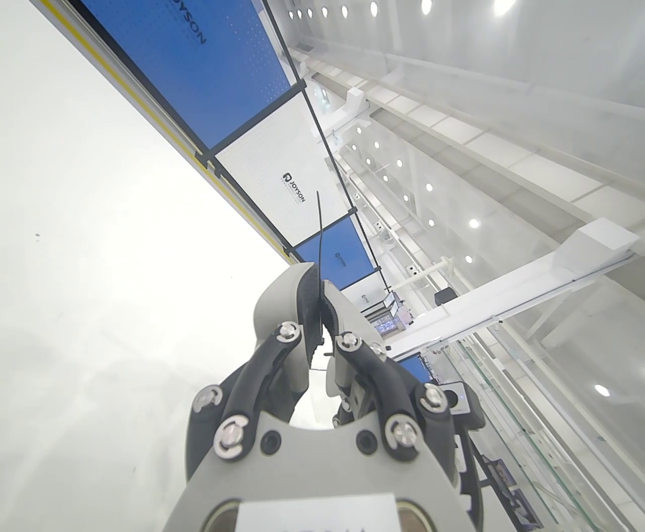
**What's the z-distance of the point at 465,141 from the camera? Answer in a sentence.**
The distance between the lens and the point at 465,141 is 4.47 m.

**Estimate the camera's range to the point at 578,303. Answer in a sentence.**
In this image, the depth of the point at 578,303 is roughly 3.40 m.

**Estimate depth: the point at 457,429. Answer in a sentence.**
Judging by eye, the point at 457,429 is 0.21 m from the camera.

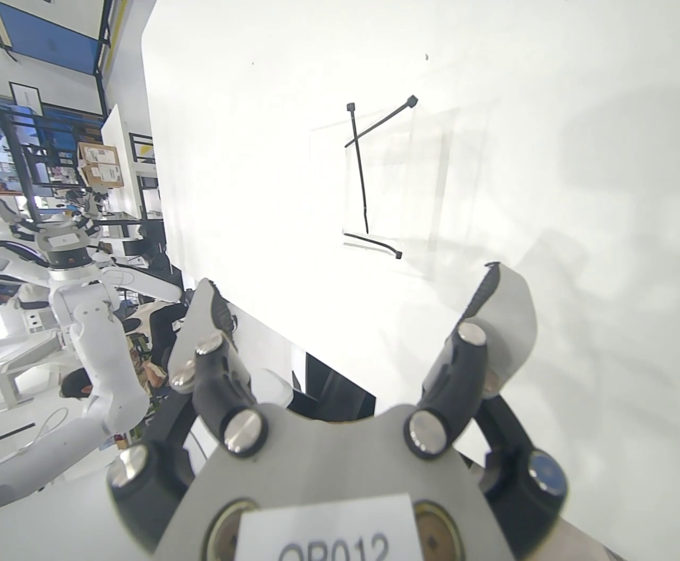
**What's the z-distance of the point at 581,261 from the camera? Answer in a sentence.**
The distance between the lens and the point at 581,261 is 0.13 m.

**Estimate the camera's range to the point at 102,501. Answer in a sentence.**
In this image, the depth of the point at 102,501 is roughly 0.32 m.

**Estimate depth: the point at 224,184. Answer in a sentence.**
Judging by eye, the point at 224,184 is 0.40 m from the camera.

